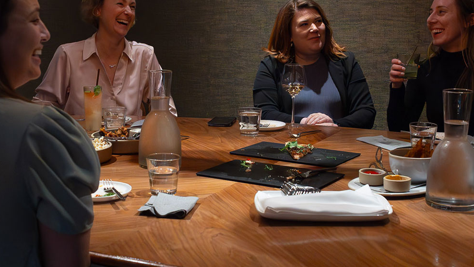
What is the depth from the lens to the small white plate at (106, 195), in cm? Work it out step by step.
Edge pixels: (94, 192), (130, 192)
Physical size parallel to the image plane ≈ 10.1 cm
Size in pixels = 130 − 94 = 36 px
Focal length ≈ 650 px
Depth = focal length × physical size / size in pixels = 650 × 10.1 / 36 = 182.4 cm
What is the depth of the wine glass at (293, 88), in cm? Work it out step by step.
Edge pixels: (294, 62), (294, 137)
Physical size parallel to the image plane ≈ 32.7 cm
Size in pixels = 137 − 62 = 75 px
Depth = focal length × physical size / size in pixels = 650 × 32.7 / 75 = 283.4 cm
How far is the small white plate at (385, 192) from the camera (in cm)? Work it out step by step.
Edge pixels: (348, 185), (425, 191)
Physical size parallel to the image plane ≈ 22.5 cm
Size in pixels = √((425 − 348)² + (191 − 185)²) = 77 px
Depth = focal length × physical size / size in pixels = 650 × 22.5 / 77 = 189.9 cm
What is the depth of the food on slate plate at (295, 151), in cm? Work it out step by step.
Edge pixels: (283, 146), (311, 153)
Physical size parallel to the image plane ≈ 10.2 cm
Size in pixels = √((311 − 283)² + (153 − 146)²) = 29 px
Depth = focal length × physical size / size in pixels = 650 × 10.2 / 29 = 228.6 cm
